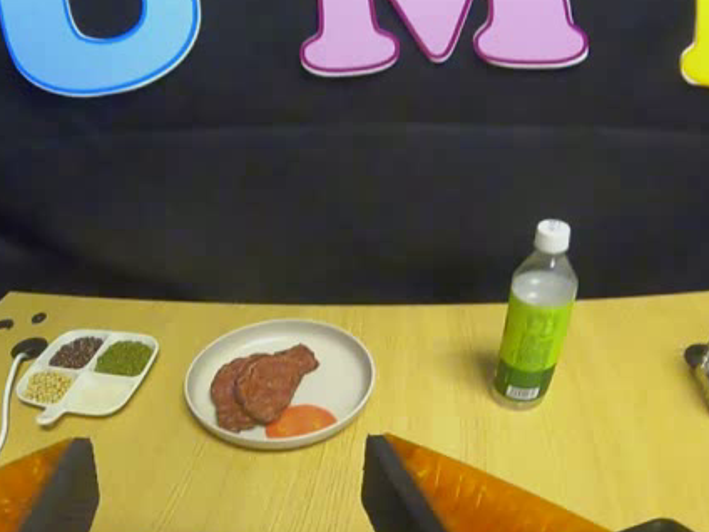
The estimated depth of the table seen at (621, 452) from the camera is 44.7 cm.
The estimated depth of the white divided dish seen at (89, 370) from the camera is 58.7 cm.
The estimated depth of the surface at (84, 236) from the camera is 76.4 cm.
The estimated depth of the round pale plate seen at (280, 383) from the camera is 54.7 cm.
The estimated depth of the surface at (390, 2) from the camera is 54.4 cm.
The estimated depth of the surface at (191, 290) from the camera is 79.3 cm.
